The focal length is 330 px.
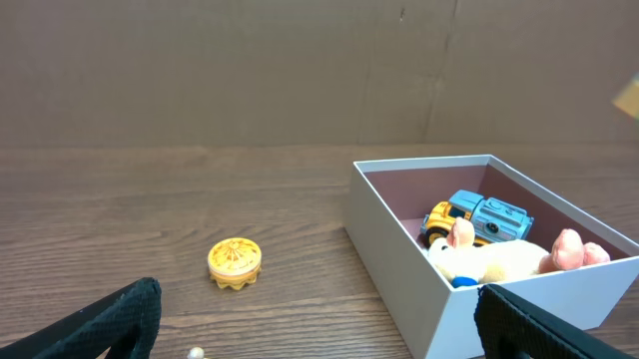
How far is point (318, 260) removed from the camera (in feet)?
1.166

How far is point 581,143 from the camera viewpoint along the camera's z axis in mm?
760

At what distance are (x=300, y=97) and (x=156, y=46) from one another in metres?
0.240

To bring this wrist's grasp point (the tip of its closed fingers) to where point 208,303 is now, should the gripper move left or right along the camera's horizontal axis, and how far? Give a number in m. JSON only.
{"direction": "left", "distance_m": 0.102}

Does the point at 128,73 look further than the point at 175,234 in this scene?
Yes

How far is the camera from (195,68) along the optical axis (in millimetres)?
524

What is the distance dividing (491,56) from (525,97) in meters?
0.132

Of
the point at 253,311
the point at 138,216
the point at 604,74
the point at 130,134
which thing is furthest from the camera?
the point at 604,74

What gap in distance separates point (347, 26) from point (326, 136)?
0.196 meters

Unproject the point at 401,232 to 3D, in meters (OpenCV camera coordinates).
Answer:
(0.067, 0.043, 0.267)

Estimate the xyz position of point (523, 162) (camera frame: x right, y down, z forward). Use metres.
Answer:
(0.403, -0.038, 0.638)

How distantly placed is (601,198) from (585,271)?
0.394m

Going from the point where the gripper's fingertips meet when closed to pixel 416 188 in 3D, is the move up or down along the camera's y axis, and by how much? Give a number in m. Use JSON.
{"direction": "up", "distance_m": 0.024}

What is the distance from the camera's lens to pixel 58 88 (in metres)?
0.500

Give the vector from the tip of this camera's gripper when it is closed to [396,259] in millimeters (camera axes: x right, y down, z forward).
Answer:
(67, 34, 183)

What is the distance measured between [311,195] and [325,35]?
0.899 feet

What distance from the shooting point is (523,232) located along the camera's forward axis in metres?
0.323

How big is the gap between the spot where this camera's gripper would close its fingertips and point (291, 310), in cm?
21.9

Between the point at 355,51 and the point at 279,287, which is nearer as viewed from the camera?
the point at 279,287

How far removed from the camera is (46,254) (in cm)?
33.2

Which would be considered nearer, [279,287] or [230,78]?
[279,287]

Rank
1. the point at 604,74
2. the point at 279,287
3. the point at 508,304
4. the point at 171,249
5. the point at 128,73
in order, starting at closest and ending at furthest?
the point at 508,304 → the point at 279,287 → the point at 171,249 → the point at 128,73 → the point at 604,74

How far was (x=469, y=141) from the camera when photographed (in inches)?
27.50

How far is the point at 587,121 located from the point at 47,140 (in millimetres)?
1083

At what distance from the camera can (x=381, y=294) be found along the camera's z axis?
31.3cm

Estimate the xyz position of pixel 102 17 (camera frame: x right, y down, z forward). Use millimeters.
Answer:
(-317, -238, 466)

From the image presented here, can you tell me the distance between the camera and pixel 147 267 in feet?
1.071
